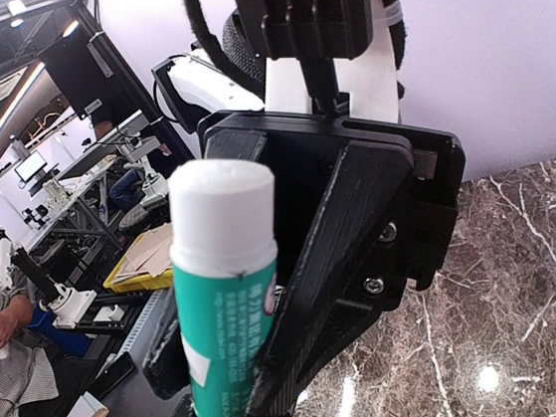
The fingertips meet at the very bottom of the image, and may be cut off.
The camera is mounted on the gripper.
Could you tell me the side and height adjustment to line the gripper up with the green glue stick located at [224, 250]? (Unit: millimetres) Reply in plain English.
Jog 1 millimeter left and 62 millimeters up.
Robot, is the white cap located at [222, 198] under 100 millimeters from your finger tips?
Yes.
